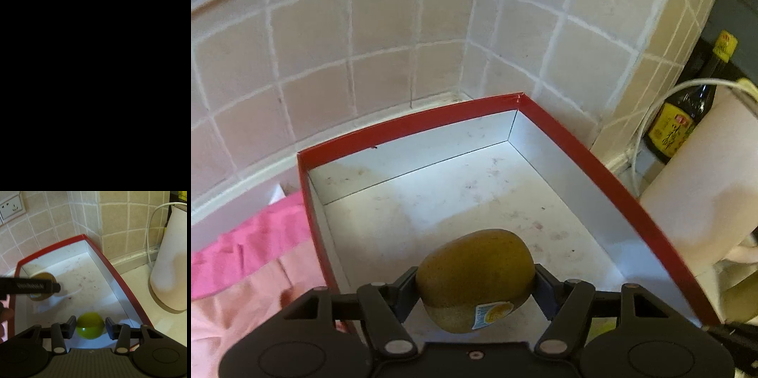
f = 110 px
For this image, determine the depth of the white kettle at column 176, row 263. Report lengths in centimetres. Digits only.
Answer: 16.4
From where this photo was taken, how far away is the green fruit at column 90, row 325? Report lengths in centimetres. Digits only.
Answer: 12.8
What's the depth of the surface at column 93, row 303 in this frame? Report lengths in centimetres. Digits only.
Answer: 23.3
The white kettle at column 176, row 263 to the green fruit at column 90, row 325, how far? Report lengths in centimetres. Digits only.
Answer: 19.7
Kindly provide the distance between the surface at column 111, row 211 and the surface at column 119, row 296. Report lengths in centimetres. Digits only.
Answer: 18.1
